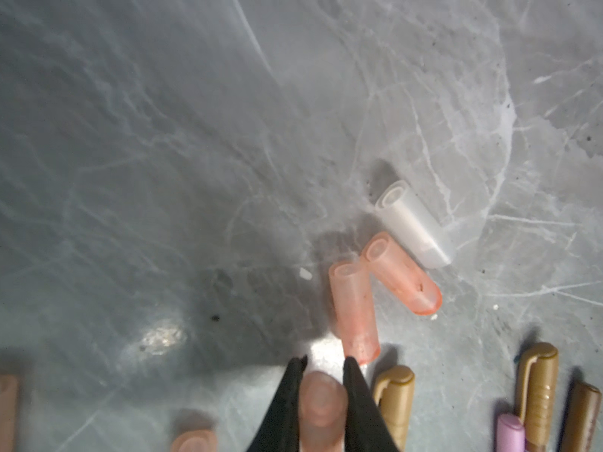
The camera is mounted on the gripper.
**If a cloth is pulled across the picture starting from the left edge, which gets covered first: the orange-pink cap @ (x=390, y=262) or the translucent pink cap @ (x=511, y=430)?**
the orange-pink cap

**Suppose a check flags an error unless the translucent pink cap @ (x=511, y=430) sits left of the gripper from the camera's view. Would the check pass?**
no

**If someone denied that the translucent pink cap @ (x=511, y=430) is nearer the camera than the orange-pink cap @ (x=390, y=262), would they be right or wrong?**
right

